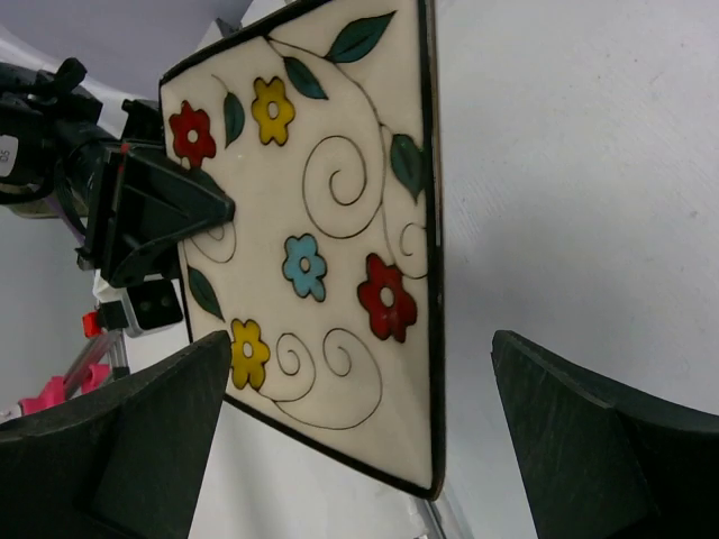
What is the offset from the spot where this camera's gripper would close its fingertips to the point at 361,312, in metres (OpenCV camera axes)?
(0.000, -0.006, 0.047)

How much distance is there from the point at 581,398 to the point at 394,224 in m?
0.10

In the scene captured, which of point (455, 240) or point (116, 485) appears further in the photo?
point (455, 240)

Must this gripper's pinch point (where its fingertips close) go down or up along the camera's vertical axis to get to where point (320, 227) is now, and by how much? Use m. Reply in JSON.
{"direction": "up", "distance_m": 0.044}

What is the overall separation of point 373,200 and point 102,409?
0.407ft

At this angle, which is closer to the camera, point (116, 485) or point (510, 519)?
point (116, 485)

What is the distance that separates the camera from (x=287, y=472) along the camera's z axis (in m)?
0.51

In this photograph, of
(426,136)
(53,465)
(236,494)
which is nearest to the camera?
(53,465)

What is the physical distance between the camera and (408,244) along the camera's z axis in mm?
171

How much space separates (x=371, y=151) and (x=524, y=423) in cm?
11.4

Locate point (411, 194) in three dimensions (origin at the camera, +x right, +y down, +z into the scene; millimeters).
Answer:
(18, -29, 166)

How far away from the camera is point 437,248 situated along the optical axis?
16.3cm

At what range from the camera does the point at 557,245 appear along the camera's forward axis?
1.112 feet

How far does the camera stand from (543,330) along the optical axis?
339mm

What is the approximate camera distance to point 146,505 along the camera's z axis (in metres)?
0.09

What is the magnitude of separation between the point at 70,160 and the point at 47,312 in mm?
1291

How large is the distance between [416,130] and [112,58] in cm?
77.0

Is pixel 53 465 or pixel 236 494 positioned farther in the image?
pixel 236 494

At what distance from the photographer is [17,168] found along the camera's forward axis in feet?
0.99

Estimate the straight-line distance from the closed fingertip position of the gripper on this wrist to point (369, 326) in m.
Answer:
0.04

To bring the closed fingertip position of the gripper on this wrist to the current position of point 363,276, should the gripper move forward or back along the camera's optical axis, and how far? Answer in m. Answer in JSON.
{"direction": "forward", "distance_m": 0.043}

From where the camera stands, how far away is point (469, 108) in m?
0.40

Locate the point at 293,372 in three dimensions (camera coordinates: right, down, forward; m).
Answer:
(-0.038, 0.053, 0.235)

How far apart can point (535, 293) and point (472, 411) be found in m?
0.11

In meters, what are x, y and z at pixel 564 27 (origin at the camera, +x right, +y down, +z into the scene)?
(0.162, -0.199, 0.354)

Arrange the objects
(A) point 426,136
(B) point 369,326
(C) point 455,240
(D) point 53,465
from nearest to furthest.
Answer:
(D) point 53,465 < (A) point 426,136 < (B) point 369,326 < (C) point 455,240

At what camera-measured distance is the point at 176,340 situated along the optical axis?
0.71 m
